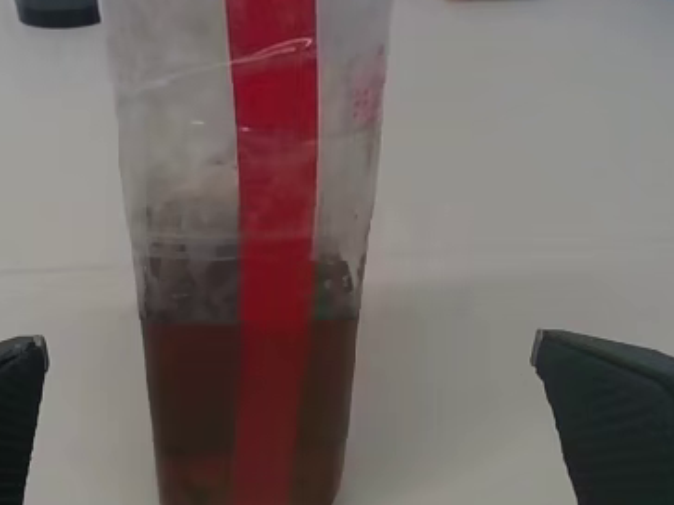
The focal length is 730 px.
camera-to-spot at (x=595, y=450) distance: 0.091m
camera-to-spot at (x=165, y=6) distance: 0.106m
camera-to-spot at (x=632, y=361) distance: 0.086m
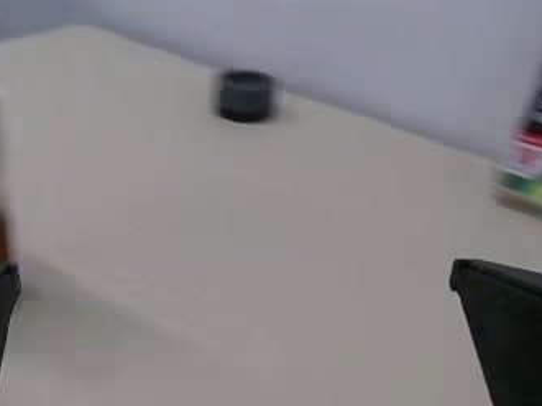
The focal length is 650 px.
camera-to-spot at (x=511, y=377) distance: 0.093m
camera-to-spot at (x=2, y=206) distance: 0.331m
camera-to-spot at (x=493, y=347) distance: 0.097m
